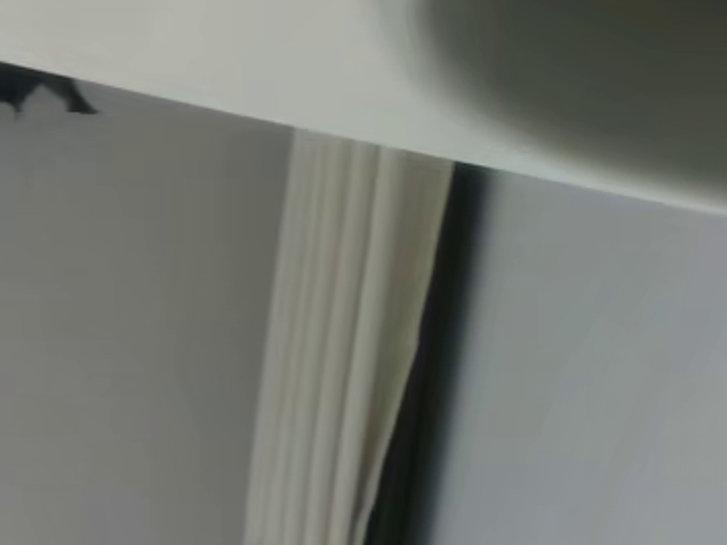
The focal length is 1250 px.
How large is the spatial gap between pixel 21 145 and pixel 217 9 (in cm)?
104.2

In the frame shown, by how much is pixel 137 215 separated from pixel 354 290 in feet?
1.305

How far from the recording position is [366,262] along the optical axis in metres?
1.136

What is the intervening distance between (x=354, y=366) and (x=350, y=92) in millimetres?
647

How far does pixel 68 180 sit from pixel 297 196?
12.62 inches

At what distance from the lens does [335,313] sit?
1.150 meters

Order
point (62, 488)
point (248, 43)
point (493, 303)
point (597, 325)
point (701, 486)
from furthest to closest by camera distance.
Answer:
point (62, 488) > point (493, 303) > point (597, 325) > point (701, 486) > point (248, 43)

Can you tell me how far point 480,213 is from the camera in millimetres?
1106

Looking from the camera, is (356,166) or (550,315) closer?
(550,315)

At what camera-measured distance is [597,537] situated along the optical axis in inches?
30.92

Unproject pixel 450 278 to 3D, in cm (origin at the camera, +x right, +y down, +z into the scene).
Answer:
(8.0, 0.6, 115.7)

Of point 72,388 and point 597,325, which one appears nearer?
point 597,325

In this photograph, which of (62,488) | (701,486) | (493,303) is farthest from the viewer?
(62,488)

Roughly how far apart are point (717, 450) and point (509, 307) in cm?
35.7

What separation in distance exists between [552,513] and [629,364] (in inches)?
5.59

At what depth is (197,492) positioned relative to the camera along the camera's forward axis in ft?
4.754

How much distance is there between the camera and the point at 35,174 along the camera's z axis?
1419 millimetres

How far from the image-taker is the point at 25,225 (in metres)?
1.416

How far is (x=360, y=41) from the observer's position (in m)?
0.438

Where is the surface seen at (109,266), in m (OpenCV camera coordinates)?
(-0.287, -0.006, 1.435)

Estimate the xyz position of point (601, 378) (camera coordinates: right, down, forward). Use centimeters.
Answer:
(15.7, 7.0, 81.7)

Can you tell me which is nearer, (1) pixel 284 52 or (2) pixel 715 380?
(1) pixel 284 52

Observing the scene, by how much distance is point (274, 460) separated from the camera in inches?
47.22
